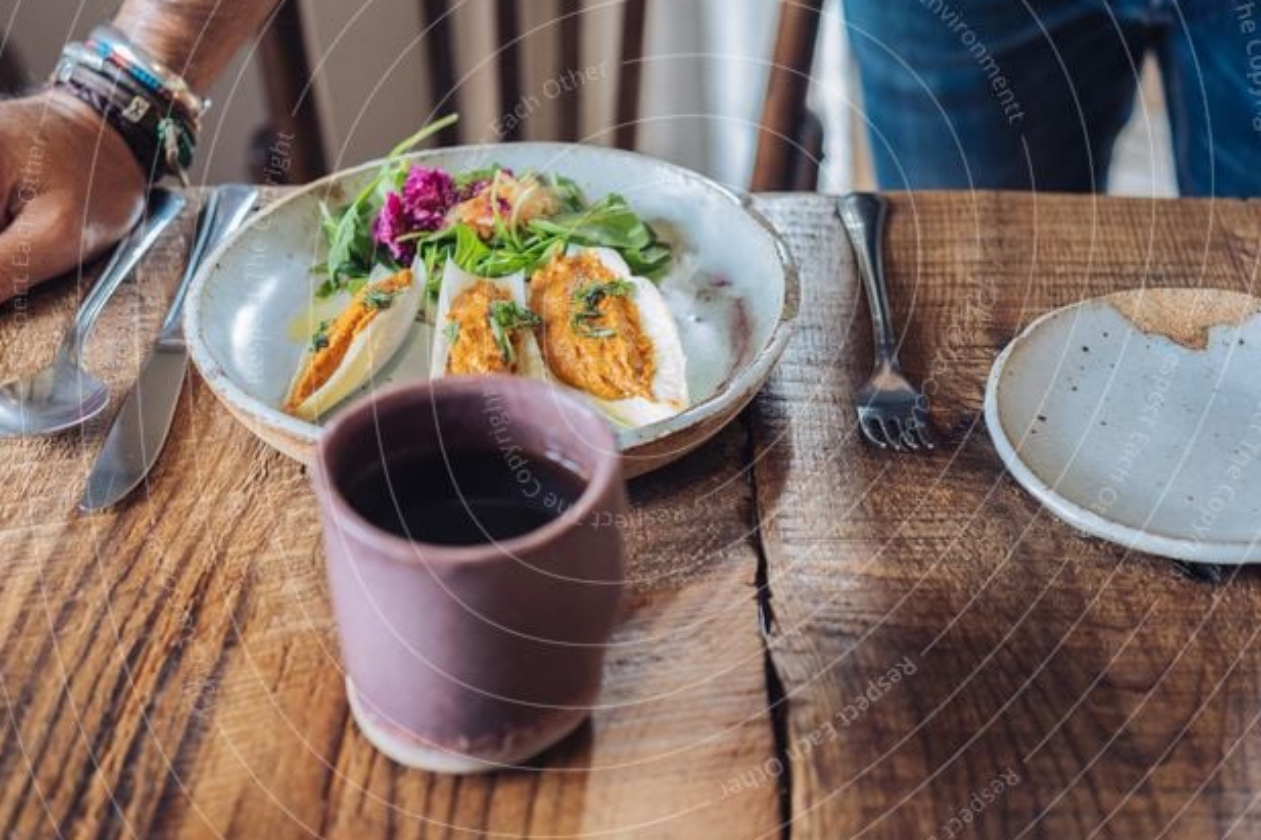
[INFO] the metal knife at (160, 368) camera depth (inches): 33.3
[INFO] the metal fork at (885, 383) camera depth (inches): 33.3
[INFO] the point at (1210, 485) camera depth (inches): 31.2
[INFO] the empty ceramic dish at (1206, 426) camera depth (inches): 32.3
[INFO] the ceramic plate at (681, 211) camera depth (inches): 35.9
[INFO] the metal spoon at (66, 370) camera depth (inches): 33.2
